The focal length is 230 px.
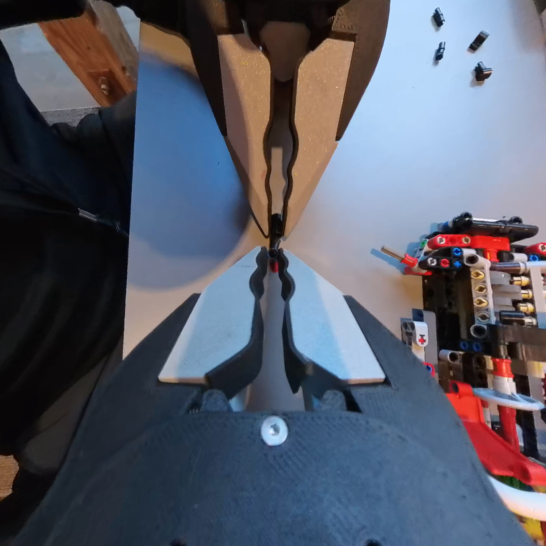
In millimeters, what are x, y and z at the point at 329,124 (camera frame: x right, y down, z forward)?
(30, -79, 122)

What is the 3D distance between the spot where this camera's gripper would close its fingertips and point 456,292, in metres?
0.127

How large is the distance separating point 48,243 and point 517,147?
38.7 centimetres

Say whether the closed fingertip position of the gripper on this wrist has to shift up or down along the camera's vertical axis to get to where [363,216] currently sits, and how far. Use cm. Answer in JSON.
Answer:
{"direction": "up", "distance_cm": 3.0}

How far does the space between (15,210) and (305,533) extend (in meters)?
0.235

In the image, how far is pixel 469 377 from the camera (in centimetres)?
13.2

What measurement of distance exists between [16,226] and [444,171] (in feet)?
1.061

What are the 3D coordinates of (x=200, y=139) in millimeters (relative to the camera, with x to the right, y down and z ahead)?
(-61, -112, 193)

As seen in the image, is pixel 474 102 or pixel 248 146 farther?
pixel 474 102

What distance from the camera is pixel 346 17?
0.337 ft

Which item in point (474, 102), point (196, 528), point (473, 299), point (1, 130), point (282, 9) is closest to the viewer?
point (196, 528)

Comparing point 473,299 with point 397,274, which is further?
point 397,274

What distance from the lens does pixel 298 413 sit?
0.053m

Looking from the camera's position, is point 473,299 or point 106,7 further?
point 106,7

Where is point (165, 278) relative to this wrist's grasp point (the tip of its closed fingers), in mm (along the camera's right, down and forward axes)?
(-79, 18, 17)

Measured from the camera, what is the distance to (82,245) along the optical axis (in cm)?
20.1

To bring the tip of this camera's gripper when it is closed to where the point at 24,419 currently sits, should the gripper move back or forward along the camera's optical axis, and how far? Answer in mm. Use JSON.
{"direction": "forward", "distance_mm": 66}

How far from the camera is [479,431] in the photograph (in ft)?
0.402

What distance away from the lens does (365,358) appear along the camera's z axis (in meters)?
0.070

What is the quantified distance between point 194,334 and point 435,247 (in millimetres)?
153

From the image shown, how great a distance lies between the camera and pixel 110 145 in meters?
0.302

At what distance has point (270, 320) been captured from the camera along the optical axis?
0.163 m

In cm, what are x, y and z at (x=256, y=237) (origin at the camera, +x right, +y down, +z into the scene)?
(-1.3, -2.8, 17.6)

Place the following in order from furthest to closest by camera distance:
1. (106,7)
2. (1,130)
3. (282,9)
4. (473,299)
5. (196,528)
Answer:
(106,7)
(1,130)
(473,299)
(282,9)
(196,528)

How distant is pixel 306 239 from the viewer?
176 millimetres

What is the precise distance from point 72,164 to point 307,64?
0.238 m

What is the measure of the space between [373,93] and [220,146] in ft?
0.467
